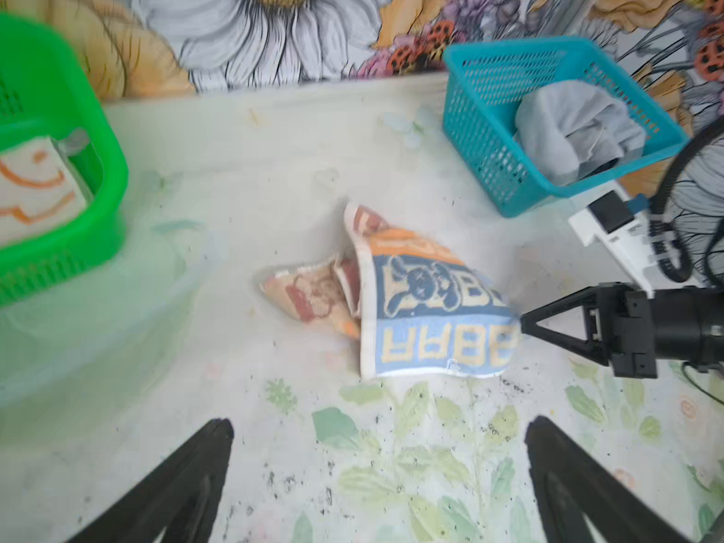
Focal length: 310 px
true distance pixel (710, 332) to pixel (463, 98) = 354 millimetres
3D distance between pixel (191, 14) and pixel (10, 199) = 275 millimetres
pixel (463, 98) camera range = 417 millimetres
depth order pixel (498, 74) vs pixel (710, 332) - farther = pixel (498, 74)
